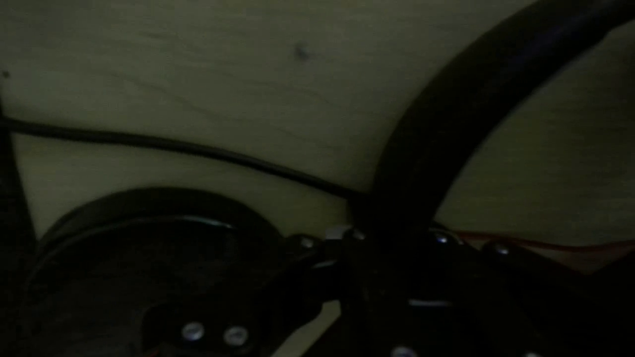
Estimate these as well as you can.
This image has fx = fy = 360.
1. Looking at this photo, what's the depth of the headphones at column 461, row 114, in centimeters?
11
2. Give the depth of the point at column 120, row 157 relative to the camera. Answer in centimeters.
14
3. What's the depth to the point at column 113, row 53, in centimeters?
12
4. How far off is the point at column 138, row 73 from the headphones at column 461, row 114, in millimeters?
109
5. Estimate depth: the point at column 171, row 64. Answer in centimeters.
13
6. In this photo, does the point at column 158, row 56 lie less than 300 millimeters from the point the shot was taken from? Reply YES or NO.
YES
